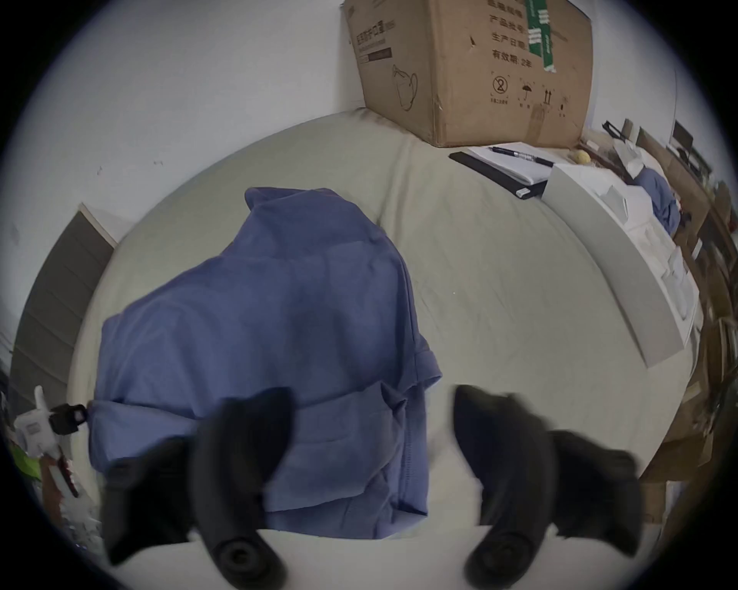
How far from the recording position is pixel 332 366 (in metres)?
0.161

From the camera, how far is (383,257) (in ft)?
0.660

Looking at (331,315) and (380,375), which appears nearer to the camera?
(380,375)

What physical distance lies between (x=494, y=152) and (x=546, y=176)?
112 mm

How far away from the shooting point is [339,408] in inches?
5.82

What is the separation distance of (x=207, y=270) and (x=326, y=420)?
0.226m

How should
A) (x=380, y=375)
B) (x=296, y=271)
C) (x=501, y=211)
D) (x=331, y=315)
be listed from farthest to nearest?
1. (x=501, y=211)
2. (x=296, y=271)
3. (x=331, y=315)
4. (x=380, y=375)

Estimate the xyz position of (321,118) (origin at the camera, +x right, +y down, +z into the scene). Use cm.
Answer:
(-17.9, -67.3, 64.2)

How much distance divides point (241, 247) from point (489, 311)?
0.267m

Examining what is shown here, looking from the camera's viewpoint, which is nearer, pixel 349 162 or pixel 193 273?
pixel 193 273

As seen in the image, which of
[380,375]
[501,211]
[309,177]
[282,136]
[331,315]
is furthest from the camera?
[282,136]

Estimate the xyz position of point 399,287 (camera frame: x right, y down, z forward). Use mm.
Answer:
(27, -7, 186)

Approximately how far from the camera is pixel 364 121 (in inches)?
20.19

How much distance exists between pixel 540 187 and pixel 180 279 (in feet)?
1.804

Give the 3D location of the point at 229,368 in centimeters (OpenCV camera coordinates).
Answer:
(-13.4, 7.1, 17.6)

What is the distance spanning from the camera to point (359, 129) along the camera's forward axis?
1.537 ft

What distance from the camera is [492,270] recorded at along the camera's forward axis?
0.190 metres

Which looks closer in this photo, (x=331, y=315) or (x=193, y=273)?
(x=331, y=315)

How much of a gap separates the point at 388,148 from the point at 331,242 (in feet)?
0.937

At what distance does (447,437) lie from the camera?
127mm

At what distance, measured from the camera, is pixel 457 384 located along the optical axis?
0.476ft

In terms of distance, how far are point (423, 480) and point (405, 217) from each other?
253 millimetres

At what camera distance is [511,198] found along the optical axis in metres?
0.242
